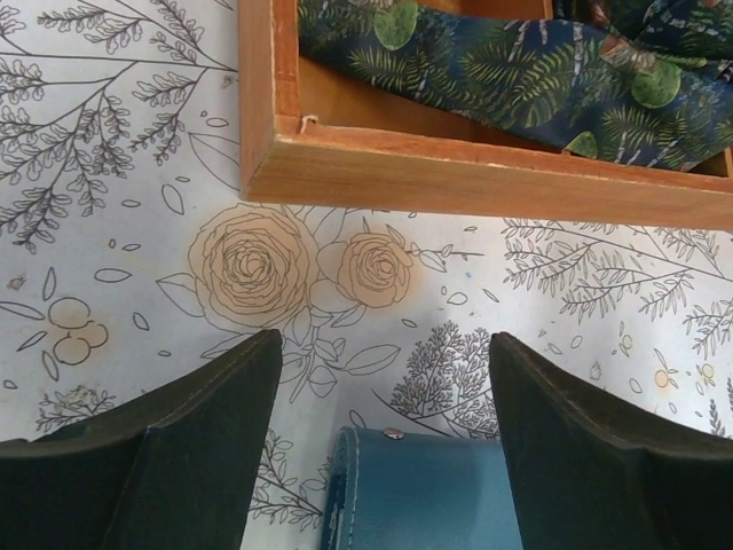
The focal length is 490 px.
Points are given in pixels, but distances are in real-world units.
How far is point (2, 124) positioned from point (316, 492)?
135mm

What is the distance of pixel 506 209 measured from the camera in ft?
0.588

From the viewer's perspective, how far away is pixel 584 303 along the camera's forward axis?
0.666 ft

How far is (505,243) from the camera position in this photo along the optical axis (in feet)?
0.628

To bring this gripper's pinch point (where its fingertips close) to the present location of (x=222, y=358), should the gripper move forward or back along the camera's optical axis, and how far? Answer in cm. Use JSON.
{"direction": "back", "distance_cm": 3.0}

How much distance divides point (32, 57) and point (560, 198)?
0.543ft

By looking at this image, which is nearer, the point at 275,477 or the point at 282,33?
the point at 282,33

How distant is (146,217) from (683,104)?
162 mm

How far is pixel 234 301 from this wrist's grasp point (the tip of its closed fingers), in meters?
0.047

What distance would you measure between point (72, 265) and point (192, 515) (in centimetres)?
8.2

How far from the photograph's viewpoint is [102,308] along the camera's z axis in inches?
5.40

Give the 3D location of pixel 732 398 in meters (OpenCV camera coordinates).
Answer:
(0.181, 0.061, 0.232)

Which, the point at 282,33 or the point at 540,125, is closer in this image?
the point at 282,33

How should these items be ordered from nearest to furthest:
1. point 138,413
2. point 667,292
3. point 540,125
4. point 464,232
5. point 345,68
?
point 138,413 → point 540,125 → point 345,68 → point 464,232 → point 667,292

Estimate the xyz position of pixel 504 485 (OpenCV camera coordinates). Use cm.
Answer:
(4.3, 6.6, 15.0)

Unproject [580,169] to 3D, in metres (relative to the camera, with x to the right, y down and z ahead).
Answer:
(0.065, -0.032, 0.146)

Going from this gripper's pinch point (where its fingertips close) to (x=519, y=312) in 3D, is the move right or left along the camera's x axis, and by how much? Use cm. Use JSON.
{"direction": "right", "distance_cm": 5.4}

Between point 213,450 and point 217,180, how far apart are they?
8.6 centimetres

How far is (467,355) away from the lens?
178mm

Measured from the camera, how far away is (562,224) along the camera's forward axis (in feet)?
0.670

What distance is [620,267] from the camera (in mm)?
214

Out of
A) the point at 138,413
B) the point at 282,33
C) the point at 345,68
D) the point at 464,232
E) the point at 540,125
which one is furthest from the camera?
the point at 464,232

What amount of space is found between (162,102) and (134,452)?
4.55 inches

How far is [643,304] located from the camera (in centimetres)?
21.6

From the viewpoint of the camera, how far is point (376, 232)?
17.1cm

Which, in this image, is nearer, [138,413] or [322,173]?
[138,413]

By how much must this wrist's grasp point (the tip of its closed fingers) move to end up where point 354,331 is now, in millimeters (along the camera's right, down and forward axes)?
(-9, -2, 14)
